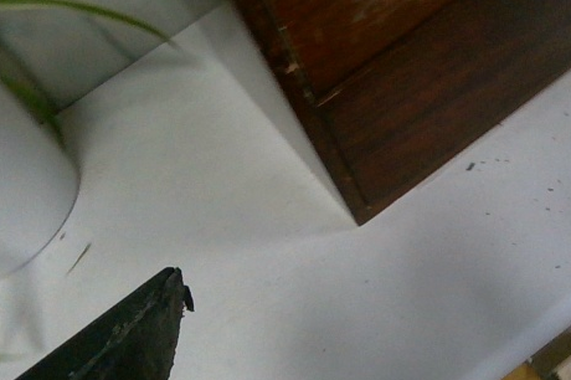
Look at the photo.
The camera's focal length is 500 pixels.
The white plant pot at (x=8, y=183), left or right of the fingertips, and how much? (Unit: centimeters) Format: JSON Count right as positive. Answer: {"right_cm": -26.7}
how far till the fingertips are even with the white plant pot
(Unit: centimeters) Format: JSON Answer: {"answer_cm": 26.2}
